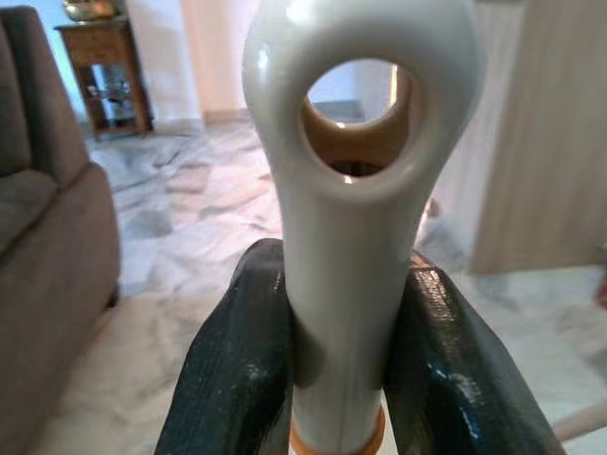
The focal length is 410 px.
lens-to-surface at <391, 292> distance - 6.5cm
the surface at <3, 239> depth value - 79.0cm
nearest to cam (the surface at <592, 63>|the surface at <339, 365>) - the surface at <339, 365>
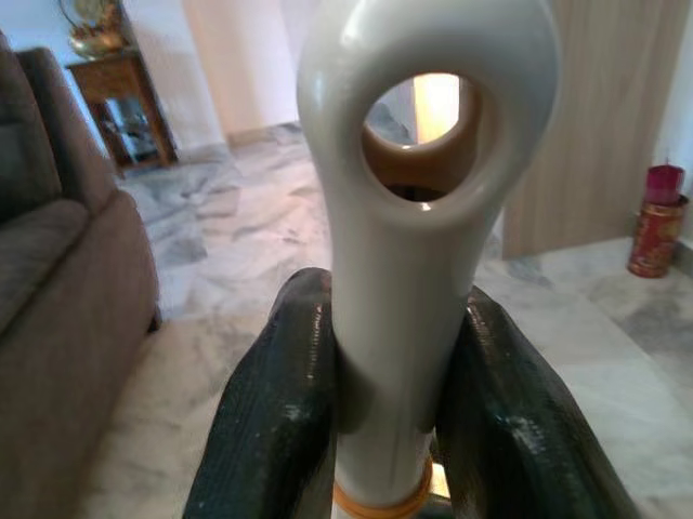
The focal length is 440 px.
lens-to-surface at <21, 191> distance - 91.4cm
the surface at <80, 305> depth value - 89.9cm
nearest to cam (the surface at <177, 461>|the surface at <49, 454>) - the surface at <49, 454>
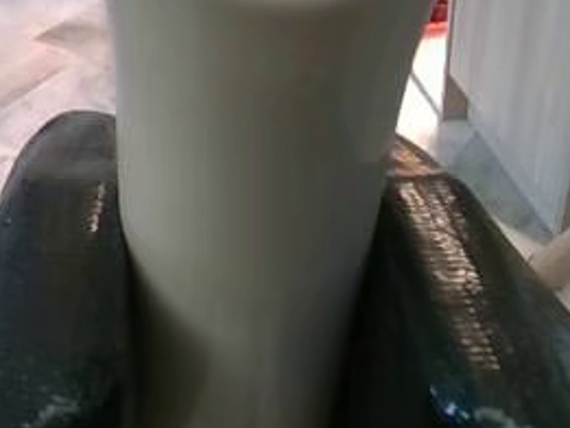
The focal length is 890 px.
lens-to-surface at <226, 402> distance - 7.6cm
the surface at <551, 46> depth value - 111.9cm
